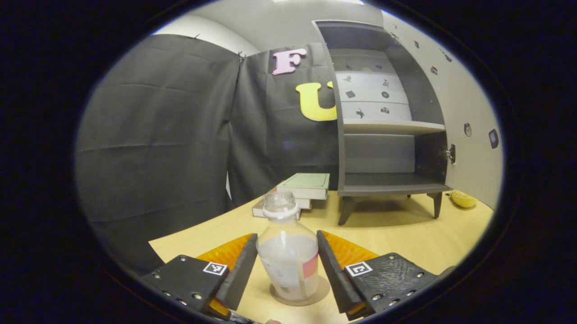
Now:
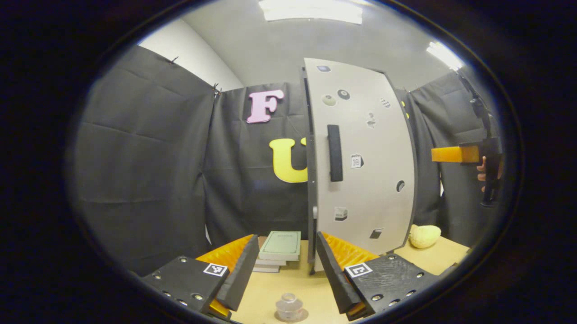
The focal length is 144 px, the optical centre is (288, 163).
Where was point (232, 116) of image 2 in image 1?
[258, 71]
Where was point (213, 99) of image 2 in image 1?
[238, 62]
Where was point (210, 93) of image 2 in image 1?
[235, 58]
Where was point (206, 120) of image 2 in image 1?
[232, 77]
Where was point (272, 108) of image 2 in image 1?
[296, 61]
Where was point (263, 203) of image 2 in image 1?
[291, 145]
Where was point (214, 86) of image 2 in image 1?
[238, 53]
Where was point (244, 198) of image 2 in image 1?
[271, 142]
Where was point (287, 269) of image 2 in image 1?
[311, 210]
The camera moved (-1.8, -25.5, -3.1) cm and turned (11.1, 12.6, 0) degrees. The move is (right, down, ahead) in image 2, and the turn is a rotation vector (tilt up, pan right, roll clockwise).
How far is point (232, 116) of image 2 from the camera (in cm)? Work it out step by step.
Same point in image 1: (258, 71)
Lens distortion: too large to triangulate
Depth by eye ≈ 108.8 cm
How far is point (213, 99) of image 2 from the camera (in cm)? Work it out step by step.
Same point in image 1: (238, 62)
Lens distortion: too large to triangulate
Depth by eye ≈ 115.2 cm
